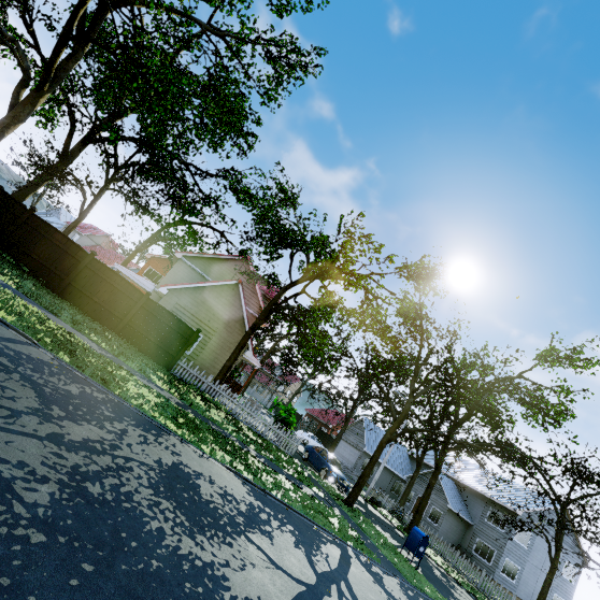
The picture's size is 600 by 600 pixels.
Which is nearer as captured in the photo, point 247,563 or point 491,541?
point 247,563

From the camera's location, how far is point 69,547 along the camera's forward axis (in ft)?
10.4

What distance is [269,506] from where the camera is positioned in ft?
28.4

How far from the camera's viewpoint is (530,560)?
1299 inches

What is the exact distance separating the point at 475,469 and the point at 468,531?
876cm

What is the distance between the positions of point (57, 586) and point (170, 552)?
1.65m

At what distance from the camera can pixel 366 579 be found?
28.4 feet

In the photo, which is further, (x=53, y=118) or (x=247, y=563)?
(x=53, y=118)

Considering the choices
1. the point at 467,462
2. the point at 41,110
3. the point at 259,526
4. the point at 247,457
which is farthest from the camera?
the point at 467,462

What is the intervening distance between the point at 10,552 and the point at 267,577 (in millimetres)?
3772

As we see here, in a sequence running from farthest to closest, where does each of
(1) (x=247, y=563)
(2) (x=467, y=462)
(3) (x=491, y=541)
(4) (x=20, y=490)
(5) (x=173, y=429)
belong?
(2) (x=467, y=462) → (3) (x=491, y=541) → (5) (x=173, y=429) → (1) (x=247, y=563) → (4) (x=20, y=490)

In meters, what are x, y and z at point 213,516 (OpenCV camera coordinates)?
(-1.48, 3.64, 5.89)

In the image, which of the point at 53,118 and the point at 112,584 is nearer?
the point at 112,584

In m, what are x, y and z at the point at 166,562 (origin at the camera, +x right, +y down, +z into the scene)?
(-1.53, 2.96, 3.94)

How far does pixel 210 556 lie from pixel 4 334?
6113 millimetres

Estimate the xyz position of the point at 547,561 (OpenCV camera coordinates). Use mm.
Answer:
(22541, 23872, 33735)

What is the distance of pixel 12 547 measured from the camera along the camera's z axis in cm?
276

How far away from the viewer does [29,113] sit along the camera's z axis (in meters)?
9.47

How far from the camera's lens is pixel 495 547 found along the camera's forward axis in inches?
1281

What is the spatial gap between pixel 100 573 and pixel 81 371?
633 centimetres

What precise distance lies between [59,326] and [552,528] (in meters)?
44.0

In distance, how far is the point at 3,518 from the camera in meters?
2.94

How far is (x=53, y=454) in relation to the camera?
430 centimetres
